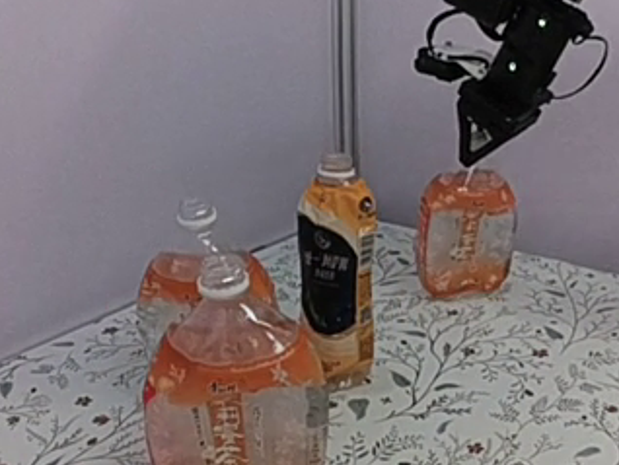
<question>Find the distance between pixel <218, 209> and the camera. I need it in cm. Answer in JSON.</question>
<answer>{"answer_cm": 92.6}</answer>
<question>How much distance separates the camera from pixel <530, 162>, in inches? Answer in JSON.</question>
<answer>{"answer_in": 37.0}</answer>
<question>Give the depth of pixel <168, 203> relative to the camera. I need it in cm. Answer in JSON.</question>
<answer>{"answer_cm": 85.2}</answer>
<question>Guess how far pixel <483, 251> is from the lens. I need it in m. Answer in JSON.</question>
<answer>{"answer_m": 0.744}</answer>
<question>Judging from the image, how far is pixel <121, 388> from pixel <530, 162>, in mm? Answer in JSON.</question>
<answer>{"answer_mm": 655}</answer>
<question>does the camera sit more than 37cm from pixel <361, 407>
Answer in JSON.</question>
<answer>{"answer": true}</answer>
